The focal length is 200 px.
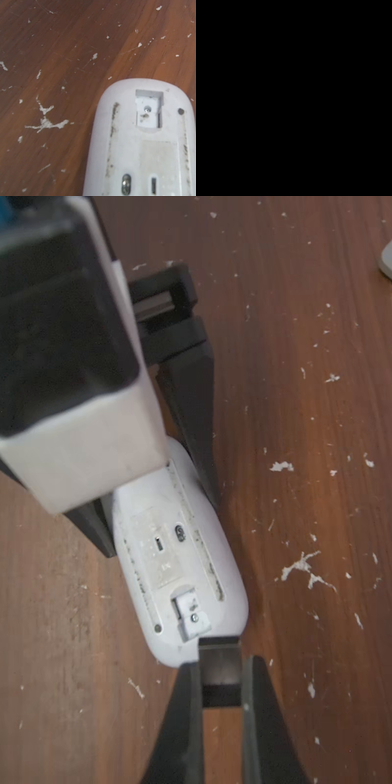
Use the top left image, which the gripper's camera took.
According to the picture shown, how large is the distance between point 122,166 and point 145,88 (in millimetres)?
42

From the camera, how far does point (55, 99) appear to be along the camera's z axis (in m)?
0.150

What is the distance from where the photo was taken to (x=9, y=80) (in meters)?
0.165

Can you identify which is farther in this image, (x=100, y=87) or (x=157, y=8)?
(x=157, y=8)

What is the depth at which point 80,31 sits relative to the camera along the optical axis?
18.1 centimetres

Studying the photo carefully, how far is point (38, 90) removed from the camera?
15.6 cm

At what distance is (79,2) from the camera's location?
0.202m

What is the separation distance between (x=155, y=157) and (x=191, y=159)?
0.73 inches

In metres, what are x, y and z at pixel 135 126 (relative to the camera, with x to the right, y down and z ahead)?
(0.020, 0.014, 0.101)

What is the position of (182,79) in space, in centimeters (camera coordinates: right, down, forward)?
(6.4, -1.3, 14.2)

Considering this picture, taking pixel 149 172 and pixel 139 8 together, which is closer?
pixel 149 172

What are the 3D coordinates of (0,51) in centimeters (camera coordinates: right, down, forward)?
(-7.5, -3.5, 18.1)

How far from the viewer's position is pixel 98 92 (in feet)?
0.480

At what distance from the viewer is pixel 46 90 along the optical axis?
0.508 feet

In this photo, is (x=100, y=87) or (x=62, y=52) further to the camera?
(x=62, y=52)

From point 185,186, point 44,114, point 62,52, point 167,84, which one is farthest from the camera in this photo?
point 62,52

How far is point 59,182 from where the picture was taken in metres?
0.121

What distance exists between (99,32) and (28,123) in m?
0.088

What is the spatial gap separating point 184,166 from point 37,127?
0.311 feet

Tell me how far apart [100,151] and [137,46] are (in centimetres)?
9.4

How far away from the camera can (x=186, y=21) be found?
169 mm

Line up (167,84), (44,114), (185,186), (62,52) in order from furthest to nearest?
(62,52) > (44,114) > (167,84) > (185,186)

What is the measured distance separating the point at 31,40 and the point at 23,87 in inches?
1.74
